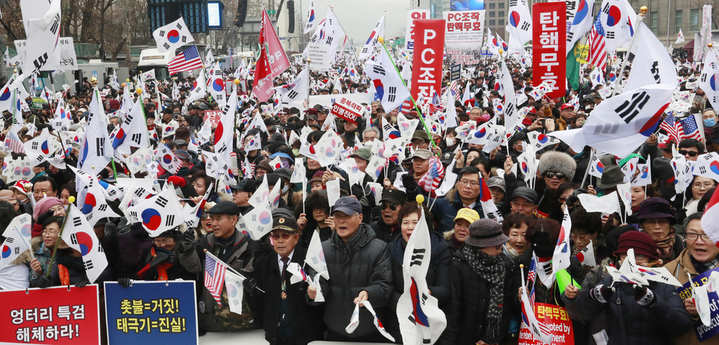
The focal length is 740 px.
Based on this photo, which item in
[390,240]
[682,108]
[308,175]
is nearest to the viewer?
[390,240]

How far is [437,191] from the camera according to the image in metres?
6.68

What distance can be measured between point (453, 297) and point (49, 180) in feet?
17.2

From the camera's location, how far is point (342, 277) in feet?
16.9

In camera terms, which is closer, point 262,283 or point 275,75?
point 262,283

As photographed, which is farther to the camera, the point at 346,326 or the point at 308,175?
the point at 308,175

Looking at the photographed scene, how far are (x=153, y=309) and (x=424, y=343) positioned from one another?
215 cm

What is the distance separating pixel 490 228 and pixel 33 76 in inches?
626

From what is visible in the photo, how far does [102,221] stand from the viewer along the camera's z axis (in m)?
6.40

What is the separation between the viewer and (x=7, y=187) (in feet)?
29.0

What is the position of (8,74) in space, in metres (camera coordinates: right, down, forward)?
(-15.58, -4.34, 33.03)

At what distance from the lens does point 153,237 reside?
591 cm

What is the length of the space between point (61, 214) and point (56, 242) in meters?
0.68

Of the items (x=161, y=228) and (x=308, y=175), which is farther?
(x=308, y=175)

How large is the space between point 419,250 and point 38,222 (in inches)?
132

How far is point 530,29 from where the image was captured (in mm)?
21562

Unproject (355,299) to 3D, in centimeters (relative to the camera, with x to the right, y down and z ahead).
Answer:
(-3, 83, 490)

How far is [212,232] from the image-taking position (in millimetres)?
6113

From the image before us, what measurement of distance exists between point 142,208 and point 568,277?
317 centimetres

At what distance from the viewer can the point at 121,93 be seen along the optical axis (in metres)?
25.3

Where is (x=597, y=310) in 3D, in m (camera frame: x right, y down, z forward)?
(1.45, 0.84, 4.53)

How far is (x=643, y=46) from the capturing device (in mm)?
7172

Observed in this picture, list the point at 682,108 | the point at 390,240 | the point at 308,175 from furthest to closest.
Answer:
the point at 682,108, the point at 308,175, the point at 390,240
